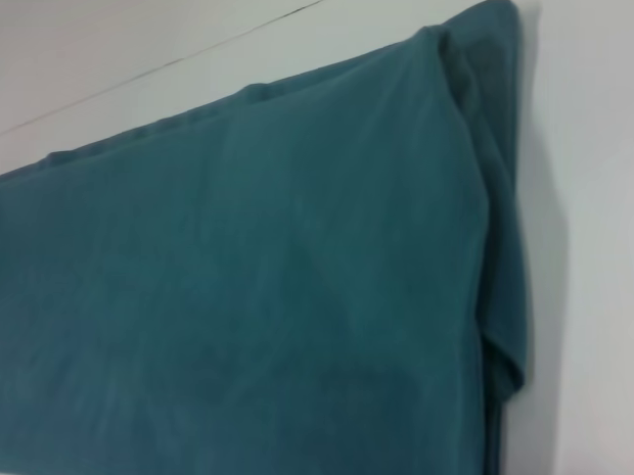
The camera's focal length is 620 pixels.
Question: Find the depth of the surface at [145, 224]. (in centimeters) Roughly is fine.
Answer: 38 cm

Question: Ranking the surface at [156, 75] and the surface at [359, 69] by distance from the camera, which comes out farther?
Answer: The surface at [156, 75]

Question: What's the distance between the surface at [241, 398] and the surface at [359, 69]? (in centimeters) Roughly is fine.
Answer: 19 cm

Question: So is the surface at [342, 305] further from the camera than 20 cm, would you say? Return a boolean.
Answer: True

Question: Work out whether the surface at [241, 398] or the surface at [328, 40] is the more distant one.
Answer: The surface at [328, 40]

